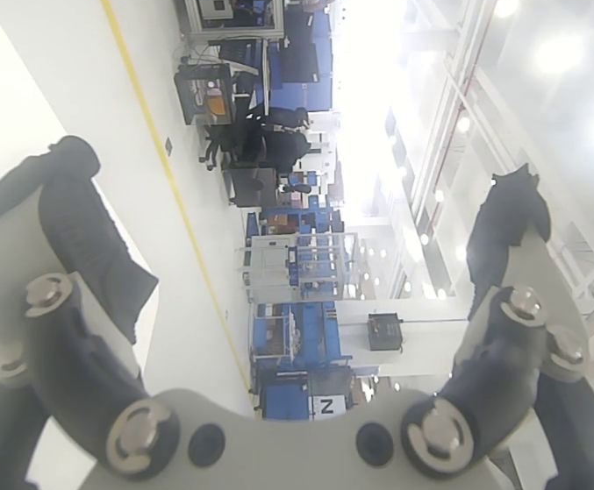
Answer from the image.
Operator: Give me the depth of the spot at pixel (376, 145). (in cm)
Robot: Around 565.4 centimetres.
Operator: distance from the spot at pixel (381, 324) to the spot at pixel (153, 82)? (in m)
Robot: Around 4.829 metres.
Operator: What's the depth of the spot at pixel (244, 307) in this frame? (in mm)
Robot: Around 5910 millimetres.
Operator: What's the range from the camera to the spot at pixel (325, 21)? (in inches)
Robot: Around 139.2 inches.
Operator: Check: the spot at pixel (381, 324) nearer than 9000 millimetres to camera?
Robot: Yes.
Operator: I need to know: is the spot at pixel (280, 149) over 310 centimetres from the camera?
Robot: Yes.
